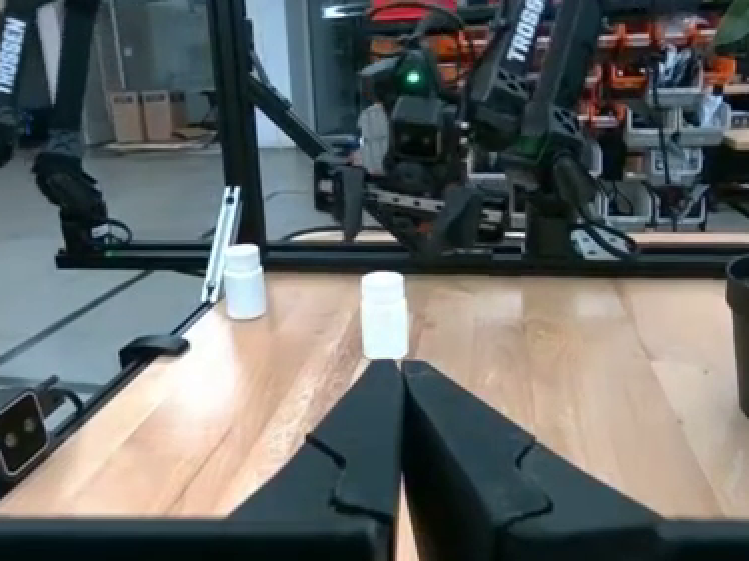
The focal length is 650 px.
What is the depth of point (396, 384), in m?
0.09
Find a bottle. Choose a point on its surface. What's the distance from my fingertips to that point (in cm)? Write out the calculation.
Where the fingertips would meet: at (394, 384), depth ≈ 10.9 cm
Bottle: at (242, 270), depth ≈ 63.2 cm
Forward = object depth - fingertip depth = 63.2 - 10.9 = 52.3 cm
Right of the fingertips ≈ -9.7 cm
Down from the fingertips ≈ -2.2 cm
Total distance = √(forward² + right² + down²) = √(52.3² + (-9.7)² + (-2.2)²) = 53.2 cm
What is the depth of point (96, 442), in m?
0.45
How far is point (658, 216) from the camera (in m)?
2.09
